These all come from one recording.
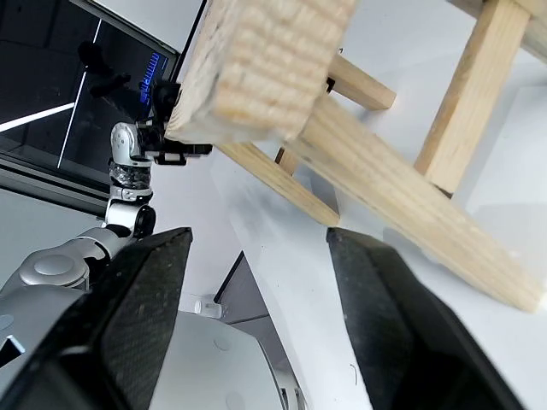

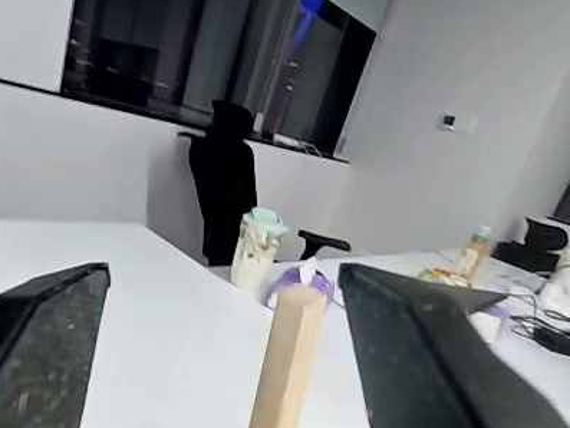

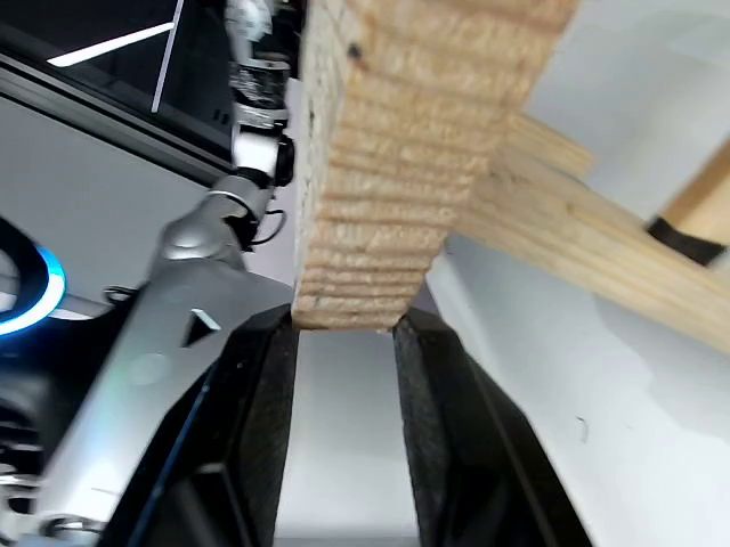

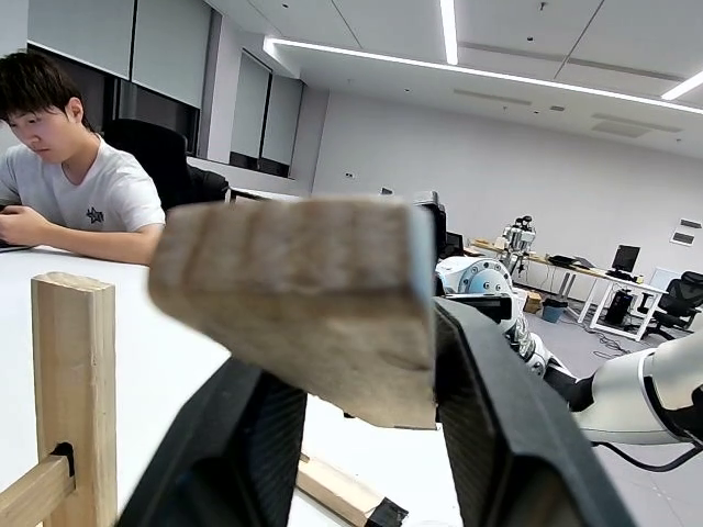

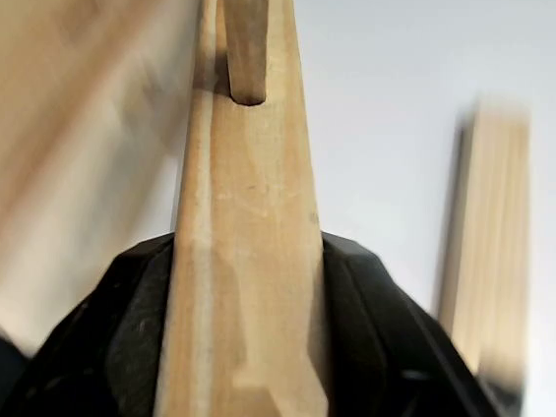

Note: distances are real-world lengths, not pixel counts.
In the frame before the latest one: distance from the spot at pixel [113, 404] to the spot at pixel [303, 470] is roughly 218 mm
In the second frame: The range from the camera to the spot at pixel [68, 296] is 76 mm.
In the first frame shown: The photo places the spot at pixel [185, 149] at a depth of 389 mm.
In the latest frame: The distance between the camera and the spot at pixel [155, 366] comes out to 67 mm.
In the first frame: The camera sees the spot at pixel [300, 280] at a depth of 364 mm.
